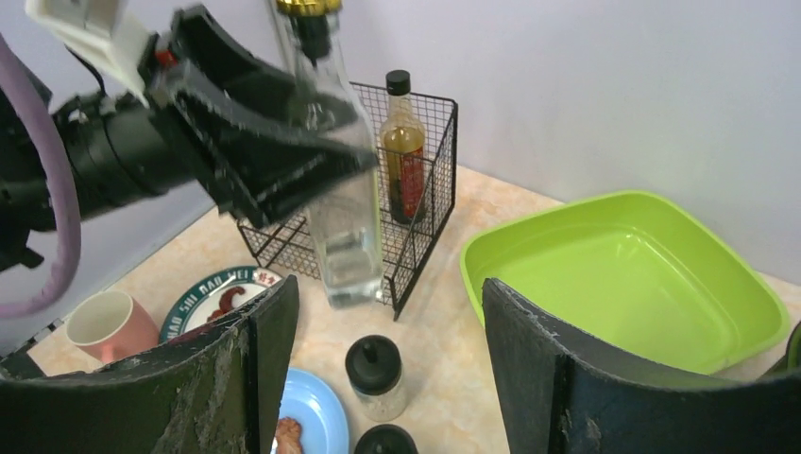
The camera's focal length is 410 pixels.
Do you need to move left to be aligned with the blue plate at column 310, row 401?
yes
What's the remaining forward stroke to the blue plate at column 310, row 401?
Roughly 0.089 metres.
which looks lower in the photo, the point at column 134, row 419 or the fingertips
The point at column 134, row 419.
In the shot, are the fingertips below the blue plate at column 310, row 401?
No.
